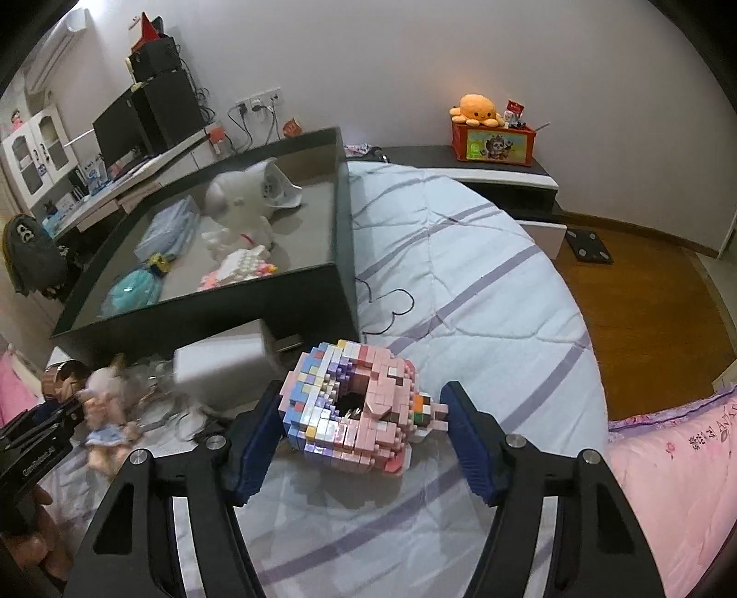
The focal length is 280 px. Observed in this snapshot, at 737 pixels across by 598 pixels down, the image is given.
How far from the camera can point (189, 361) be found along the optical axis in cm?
11.4

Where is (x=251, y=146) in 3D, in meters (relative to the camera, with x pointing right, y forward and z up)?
(-0.560, 1.159, 0.845)

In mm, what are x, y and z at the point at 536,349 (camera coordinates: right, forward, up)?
(89, 127, -18)

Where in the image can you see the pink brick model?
[355,410]

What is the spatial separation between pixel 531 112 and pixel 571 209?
1.983ft

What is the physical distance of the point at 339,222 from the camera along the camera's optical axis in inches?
5.27

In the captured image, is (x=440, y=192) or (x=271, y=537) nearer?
(x=271, y=537)

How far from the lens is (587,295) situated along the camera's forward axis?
36.70 inches

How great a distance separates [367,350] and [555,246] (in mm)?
1178

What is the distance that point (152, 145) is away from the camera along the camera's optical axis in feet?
2.652

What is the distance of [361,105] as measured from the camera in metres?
0.990

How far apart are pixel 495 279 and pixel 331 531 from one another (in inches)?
6.29

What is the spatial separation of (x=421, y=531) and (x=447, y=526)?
0.011 meters

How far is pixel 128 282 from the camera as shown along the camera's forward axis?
18.5 centimetres

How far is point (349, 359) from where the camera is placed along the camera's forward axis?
0.108 meters

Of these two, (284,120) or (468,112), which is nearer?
(468,112)

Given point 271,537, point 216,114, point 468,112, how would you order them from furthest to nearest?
point 216,114
point 468,112
point 271,537

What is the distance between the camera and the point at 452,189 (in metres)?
0.230
